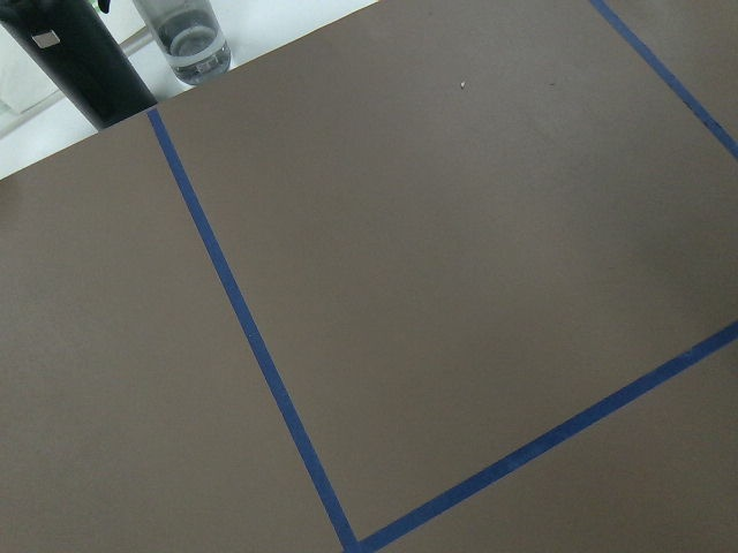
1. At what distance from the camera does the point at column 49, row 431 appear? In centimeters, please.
roughly 39.0 cm
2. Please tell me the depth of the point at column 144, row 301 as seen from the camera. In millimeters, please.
roughly 419 mm
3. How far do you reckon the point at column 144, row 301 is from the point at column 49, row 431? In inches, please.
roughly 4.5 in
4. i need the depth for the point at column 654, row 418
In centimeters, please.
roughly 35.7 cm
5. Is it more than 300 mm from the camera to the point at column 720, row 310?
yes
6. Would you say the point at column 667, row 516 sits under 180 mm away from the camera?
no
